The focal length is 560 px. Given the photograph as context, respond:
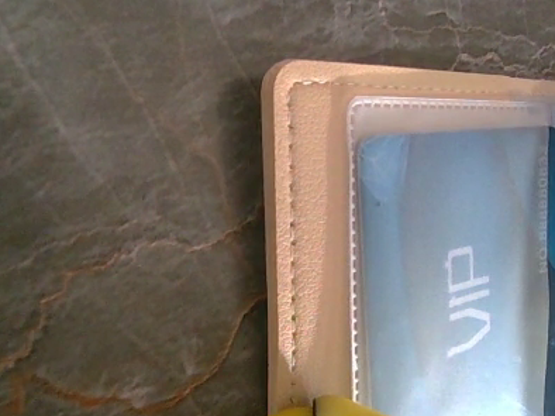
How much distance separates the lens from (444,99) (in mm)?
99

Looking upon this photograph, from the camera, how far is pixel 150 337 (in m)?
0.083

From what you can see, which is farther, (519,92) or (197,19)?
(519,92)

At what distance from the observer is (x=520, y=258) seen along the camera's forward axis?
111mm

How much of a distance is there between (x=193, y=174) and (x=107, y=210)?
14 mm

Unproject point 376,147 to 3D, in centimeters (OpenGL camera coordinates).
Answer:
(1.7, 1.0, -9.2)

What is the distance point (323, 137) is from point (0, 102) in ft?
0.146

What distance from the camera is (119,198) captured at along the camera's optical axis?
80 mm

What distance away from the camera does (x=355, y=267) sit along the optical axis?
0.299 feet

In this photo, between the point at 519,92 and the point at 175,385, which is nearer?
the point at 175,385

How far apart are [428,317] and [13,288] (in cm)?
6.7

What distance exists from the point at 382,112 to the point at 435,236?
0.025 m

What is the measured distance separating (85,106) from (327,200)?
0.124 feet

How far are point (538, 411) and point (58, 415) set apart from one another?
3.90 inches

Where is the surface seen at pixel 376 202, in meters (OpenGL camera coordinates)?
(0.017, 0.001, -0.092)

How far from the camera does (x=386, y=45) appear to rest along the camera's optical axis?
0.103m

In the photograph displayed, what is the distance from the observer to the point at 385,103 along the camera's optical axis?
92 mm

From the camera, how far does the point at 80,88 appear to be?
7.7cm

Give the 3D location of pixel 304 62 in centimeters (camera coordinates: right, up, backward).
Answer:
(0.4, 2.2, -8.5)

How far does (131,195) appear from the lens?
0.265ft
